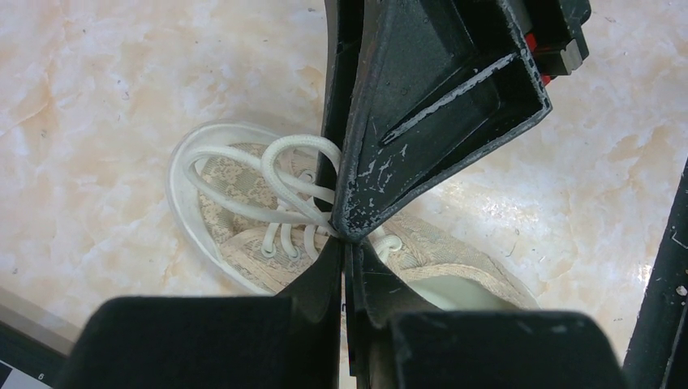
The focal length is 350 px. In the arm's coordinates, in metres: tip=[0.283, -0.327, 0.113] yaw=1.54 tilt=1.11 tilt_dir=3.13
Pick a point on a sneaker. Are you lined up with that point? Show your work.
Sneaker: pixel (242, 190)
Where the gripper would land if lowered straight down: (349, 240)
Error right in the picture ≈ -0.067 m
Error up in the picture ≈ 0.036 m
Picture right, in the arm's axes = (cos(yaw), sin(yaw)) = (cos(1.54), sin(1.54)) = (0.031, 1.000)
Picture up, in the arm's axes = (-sin(yaw), cos(yaw)) = (-1.000, 0.031)
Move = error right × picture right + error up × picture up = -0.067 × (0.031, 1.000) + 0.036 × (-1.000, 0.031) = (-0.038, -0.066) m
Target = tip + move = (0.283, -0.327) + (-0.038, -0.066) = (0.245, -0.393) m
Length of the move = √((-0.038)² + (-0.066)²) = 0.076 m
Lined up (within 0.02 m)? 0.076 ≥ 0.02, so no
